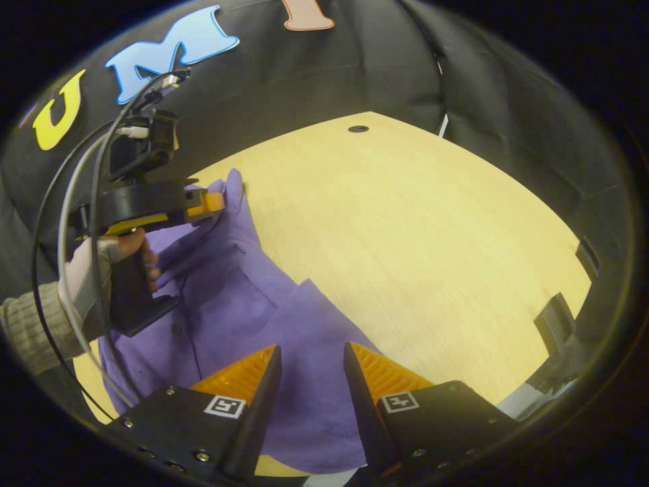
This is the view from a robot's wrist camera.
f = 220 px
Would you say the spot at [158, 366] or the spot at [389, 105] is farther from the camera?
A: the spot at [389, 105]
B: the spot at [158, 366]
A
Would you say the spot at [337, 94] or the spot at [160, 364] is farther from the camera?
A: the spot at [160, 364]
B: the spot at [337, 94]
B
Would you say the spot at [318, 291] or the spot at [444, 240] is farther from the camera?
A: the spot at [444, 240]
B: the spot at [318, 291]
A
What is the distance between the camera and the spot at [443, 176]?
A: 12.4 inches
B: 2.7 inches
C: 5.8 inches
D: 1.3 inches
A
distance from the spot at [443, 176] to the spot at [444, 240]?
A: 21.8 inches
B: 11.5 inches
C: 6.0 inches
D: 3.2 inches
C
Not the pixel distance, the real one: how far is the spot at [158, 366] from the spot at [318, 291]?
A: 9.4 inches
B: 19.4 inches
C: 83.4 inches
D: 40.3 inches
A
